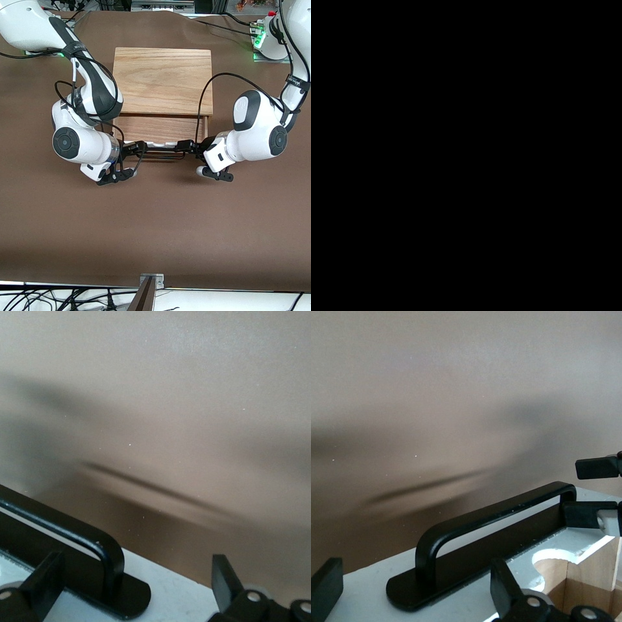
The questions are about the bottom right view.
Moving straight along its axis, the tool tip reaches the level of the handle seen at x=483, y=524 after 0.6 centimeters.
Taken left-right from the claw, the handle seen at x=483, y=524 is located 4.4 centimeters right.
